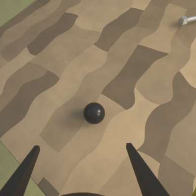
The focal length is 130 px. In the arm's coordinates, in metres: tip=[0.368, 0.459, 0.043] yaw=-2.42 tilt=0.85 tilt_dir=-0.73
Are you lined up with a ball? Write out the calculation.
Ball: pixel (94, 112)
Where the gripper would land if lowered vertically: (91, 151)
Gap right in the picture ≈ 0.011 m
Gap up in the picture ≈ 0.056 m
Picture right, in the arm's axes = (cos(yaw), sin(yaw)) = (cos(-2.42), sin(-2.42)) = (-0.751, -0.661)
Picture up, in the arm's axes = (-sin(yaw), cos(yaw)) = (0.661, -0.751)
Move = gap right · picture right + gap up · picture up = 0.011 · (-0.751, -0.661) + 0.056 · (0.661, -0.751) = (0.029, -0.049) m
New position = tip + move = (0.368, 0.459) + (0.029, -0.049) = (0.397, 0.410) m
Length of the move = √(0.029² + (-0.049)²) = 0.057 m
Lined up (within 0.02 m)? 0.057 ≥ 0.02, so no
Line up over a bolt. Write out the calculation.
Bolt: pixel (193, 19)
Where the gripper would land if lowered vertically: (91, 151)
Gap right in the picture ≈ 0.255 m
Gap up in the picture ≈ 0.283 m
Picture right, in the arm's axes = (cos(yaw), sin(yaw)) = (cos(-2.42), sin(-2.42)) = (-0.751, -0.661)
Picture up, in the arm's axes = (-sin(yaw), cos(yaw)) = (0.661, -0.751)
Move = gap right · picture right + gap up · picture up = 0.255 · (-0.751, -0.661) + 0.283 · (0.661, -0.751) = (-0.004, -0.381) m
New position = tip + move = (0.368, 0.459) + (-0.004, -0.381) = (0.364, 0.078) m
Length of the move = √((-0.004)² + (-0.381)²) = 0.381 m
Lined up before the move (within 0.02 m)? 0.381 ≥ 0.02, so no
